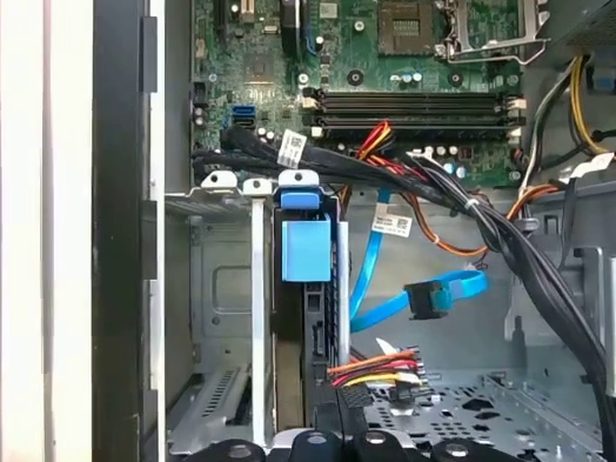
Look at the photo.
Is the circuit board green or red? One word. Green
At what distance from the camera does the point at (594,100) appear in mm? ~359 millimeters.
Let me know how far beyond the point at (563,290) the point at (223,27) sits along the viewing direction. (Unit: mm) ~89 millimeters.
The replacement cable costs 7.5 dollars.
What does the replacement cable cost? 7.5 dollars
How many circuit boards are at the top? One large board
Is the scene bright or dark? Brightly lit
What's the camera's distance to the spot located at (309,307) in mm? ~207 millimeters.
